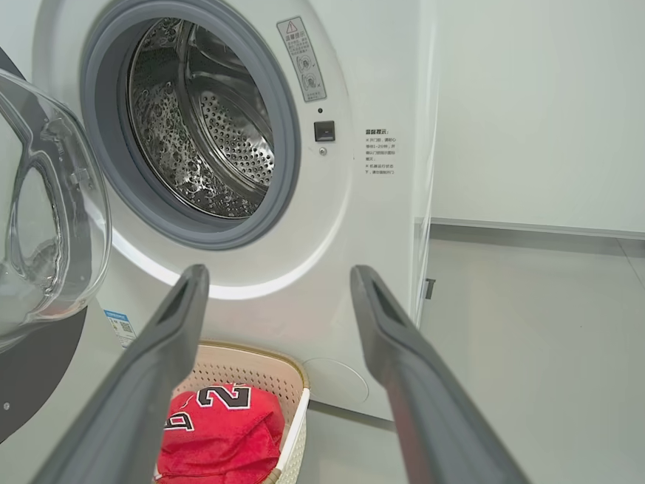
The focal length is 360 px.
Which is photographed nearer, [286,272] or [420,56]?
[420,56]

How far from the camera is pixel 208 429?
0.475 metres

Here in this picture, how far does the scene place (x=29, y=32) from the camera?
1.119 ft

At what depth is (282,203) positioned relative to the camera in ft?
1.442

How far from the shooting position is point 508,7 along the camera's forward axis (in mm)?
772

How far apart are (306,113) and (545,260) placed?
81.9 centimetres

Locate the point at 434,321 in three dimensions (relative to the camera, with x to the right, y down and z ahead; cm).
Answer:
(22.4, 16.2, 79.3)

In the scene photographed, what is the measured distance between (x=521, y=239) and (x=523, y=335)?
0.375 m

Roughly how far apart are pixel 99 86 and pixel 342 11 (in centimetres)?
32.0

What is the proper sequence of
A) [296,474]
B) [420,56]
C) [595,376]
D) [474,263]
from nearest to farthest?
[420,56], [296,474], [595,376], [474,263]

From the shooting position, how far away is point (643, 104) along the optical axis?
79.9 centimetres

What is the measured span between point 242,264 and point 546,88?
2.450 ft

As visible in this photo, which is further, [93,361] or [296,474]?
[93,361]

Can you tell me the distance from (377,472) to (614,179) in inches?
31.79

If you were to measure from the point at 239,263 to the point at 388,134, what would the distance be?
0.278 meters

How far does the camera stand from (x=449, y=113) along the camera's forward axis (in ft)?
2.961

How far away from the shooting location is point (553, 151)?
2.919 feet

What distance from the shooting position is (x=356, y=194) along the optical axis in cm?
39.1

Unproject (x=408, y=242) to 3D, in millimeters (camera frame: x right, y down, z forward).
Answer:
(87, 1, 404)

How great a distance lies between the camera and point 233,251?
0.511 metres

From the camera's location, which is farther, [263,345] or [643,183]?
[643,183]

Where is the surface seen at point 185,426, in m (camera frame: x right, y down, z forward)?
(-0.189, 0.255, 0.475)

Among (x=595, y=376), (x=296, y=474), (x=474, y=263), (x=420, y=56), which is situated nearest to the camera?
(x=420, y=56)
